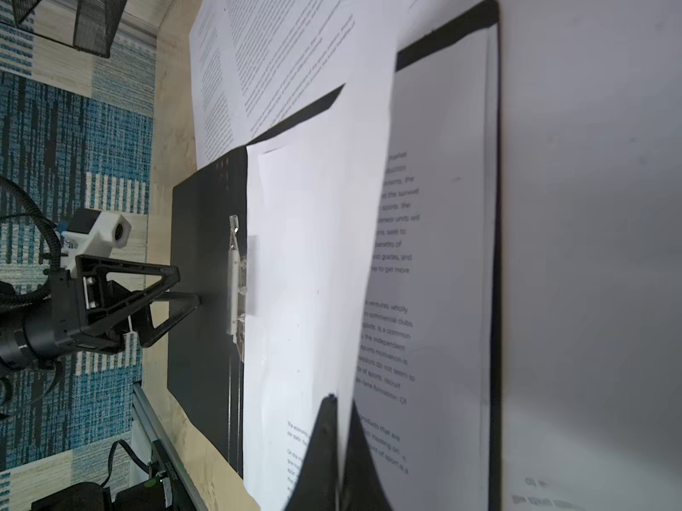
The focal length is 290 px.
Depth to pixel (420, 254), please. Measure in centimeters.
14.6cm or so.
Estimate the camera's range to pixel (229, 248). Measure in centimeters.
30.7cm, roughly.
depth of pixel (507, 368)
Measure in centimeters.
It's about 12.0cm away.
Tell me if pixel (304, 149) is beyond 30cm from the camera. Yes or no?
no
